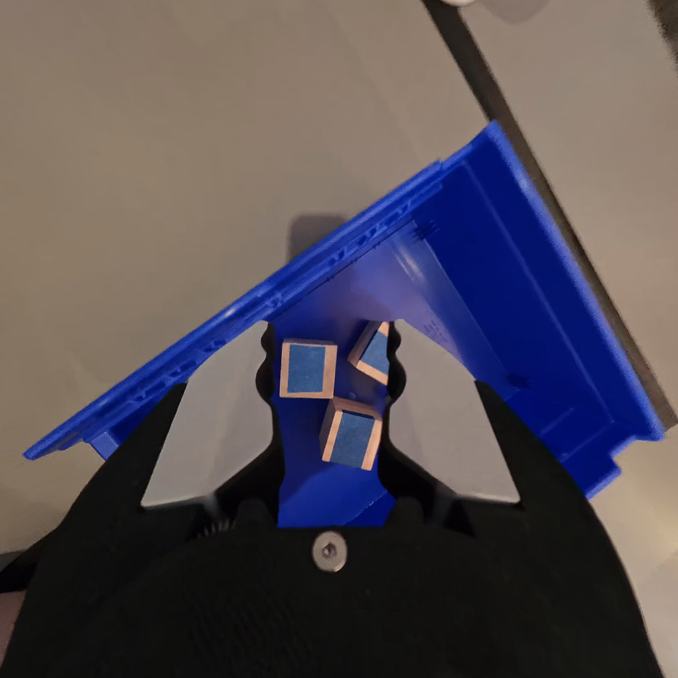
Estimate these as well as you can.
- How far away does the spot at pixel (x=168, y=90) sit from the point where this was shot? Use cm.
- 22.0 cm.
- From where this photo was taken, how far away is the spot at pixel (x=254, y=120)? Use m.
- 0.231 m.
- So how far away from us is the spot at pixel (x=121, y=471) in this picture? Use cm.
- 6.6 cm.
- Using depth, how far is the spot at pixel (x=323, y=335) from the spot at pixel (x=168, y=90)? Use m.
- 0.214 m.
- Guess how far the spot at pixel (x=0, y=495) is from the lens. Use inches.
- 9.0 in.
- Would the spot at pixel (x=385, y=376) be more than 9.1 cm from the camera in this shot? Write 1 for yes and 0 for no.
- 1
